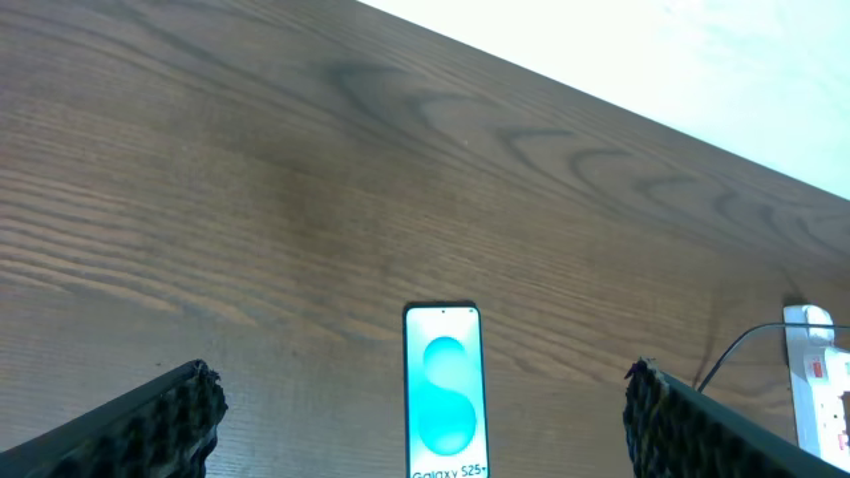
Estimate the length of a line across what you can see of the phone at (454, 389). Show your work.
Physical size ≈ 7.3 cm
Edges: (406, 391), (484, 389)
Apparent size = √((484 - 406)² + (391 - 389)²) = 78 px
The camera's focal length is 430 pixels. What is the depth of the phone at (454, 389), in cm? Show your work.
Depth = focal length · physical size / apparent size = 430 · 7.3 / 78 = 40.2 cm
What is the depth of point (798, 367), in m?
0.544
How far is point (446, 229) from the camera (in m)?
0.432
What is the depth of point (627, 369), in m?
0.468
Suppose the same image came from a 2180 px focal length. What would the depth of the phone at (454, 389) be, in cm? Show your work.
Depth = focal length · physical size / apparent size = 2180 · 7.3 / 78 = 204.0 cm
